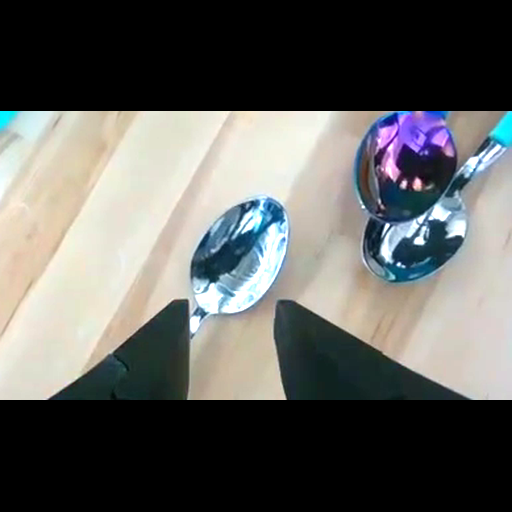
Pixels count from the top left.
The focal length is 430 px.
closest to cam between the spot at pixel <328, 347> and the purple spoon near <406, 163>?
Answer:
the spot at pixel <328, 347>
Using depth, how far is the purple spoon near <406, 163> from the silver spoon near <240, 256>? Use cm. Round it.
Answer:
8 centimeters
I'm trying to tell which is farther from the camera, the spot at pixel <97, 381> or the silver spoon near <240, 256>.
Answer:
the silver spoon near <240, 256>
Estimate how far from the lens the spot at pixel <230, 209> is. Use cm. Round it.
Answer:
21 centimeters
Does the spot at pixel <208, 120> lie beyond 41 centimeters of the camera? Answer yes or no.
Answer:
no
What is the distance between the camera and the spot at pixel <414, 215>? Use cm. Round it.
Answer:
20 centimeters
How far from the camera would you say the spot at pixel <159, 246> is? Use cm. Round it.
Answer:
21 centimeters
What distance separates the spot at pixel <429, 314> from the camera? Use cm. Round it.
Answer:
21 centimeters
